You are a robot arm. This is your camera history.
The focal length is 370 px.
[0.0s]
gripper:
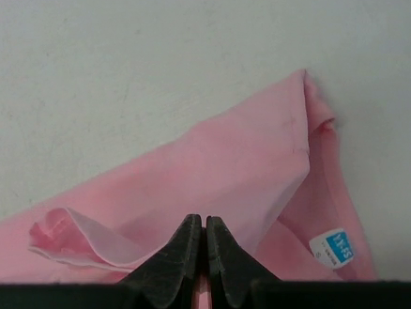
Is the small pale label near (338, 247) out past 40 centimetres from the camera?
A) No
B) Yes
A

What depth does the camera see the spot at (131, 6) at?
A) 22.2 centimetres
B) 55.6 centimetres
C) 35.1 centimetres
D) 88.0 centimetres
C

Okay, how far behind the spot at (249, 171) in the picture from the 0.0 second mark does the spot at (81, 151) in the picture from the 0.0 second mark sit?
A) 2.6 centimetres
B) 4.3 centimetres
B

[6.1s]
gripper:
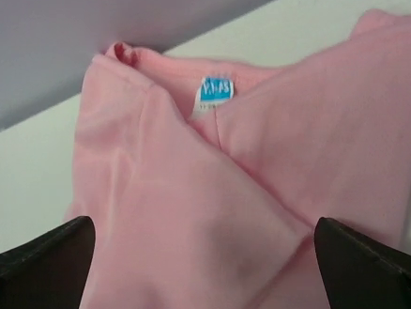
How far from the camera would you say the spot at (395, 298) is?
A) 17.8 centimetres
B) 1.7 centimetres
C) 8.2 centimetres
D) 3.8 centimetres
C

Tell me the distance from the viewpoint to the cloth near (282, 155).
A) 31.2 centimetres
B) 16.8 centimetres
B

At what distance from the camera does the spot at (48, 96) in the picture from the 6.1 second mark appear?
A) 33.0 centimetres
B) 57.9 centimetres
A

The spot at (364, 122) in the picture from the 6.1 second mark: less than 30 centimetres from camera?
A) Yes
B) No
A

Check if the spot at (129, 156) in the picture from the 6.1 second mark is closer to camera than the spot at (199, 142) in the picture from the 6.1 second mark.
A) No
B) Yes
A

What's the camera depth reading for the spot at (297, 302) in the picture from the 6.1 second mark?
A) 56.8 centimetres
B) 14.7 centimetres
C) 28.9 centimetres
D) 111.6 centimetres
B

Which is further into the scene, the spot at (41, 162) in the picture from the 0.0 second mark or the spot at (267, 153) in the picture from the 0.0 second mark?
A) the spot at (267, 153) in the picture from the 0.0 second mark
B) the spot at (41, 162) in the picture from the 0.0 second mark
B

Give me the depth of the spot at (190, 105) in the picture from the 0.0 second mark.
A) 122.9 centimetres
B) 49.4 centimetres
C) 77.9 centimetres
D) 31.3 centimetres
D

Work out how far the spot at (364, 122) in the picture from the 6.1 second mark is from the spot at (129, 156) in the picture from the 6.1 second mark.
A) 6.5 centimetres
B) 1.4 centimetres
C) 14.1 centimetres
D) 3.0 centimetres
C

